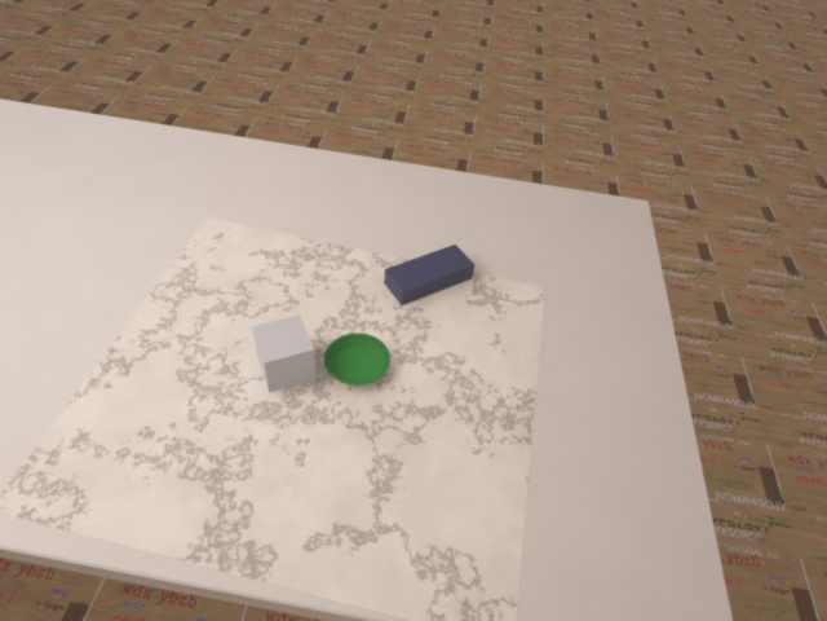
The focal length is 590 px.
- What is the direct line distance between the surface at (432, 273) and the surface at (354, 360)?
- 15.7 cm
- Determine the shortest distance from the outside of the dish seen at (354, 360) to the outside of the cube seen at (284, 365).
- 1.2 cm
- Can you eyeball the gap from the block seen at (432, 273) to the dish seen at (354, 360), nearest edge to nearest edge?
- 7.1 cm
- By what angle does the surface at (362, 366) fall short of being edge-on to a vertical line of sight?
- 90°
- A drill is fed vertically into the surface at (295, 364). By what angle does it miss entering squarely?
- 90°
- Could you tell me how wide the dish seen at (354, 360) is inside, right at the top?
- 6.7 cm
